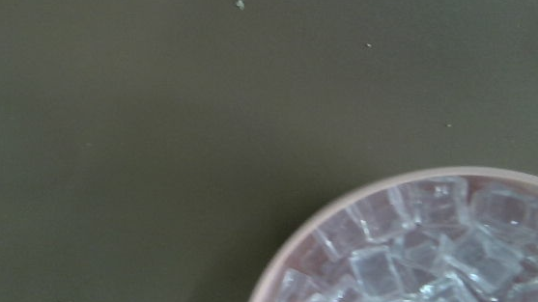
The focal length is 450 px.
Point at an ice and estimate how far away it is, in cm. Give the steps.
Position in the image: (490, 263)
Edge pixels: (467, 277), (502, 242)
Apparent span = √((502 − 467)² + (277 − 242)²) = 49 px
True span ≈ 2.4 cm
Depth = focal length × true span / apparent span = 450 × 2.4 / 49 = 22.0 cm
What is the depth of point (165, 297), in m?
0.30
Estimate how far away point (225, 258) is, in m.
0.30
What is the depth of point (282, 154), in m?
0.29
